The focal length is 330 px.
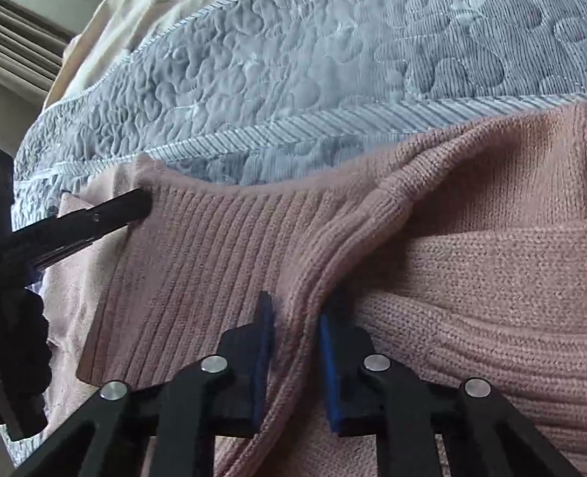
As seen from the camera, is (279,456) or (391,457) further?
(279,456)

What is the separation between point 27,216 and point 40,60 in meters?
0.926

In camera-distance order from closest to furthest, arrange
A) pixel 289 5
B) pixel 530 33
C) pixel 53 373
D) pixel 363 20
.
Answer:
1. pixel 530 33
2. pixel 363 20
3. pixel 289 5
4. pixel 53 373

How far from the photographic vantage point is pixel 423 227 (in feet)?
0.375

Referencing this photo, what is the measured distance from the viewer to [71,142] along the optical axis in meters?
0.339

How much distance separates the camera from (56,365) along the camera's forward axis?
252 mm

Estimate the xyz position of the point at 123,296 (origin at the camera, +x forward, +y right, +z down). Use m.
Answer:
(0.188, -0.108, 0.038)

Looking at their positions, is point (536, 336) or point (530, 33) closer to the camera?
point (536, 336)

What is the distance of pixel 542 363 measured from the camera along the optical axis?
0.225 feet

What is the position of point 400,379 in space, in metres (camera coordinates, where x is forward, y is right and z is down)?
(0.074, 0.026, 0.035)

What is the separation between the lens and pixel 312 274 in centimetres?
11.2

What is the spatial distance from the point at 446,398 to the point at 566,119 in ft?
0.322

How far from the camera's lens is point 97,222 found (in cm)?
18.0

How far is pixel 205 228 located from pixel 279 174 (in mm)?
51

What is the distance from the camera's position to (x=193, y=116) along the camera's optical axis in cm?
25.2

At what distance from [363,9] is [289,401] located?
0.220m

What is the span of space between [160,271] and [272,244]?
7.7cm

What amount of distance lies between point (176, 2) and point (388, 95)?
1.204 ft

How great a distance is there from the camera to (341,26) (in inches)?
7.15

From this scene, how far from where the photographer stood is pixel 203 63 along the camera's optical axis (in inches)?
10.25

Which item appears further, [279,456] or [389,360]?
[279,456]

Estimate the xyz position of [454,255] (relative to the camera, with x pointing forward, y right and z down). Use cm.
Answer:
(10.1, 5.3, 0.6)

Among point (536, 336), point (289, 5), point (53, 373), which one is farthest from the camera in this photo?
point (53, 373)
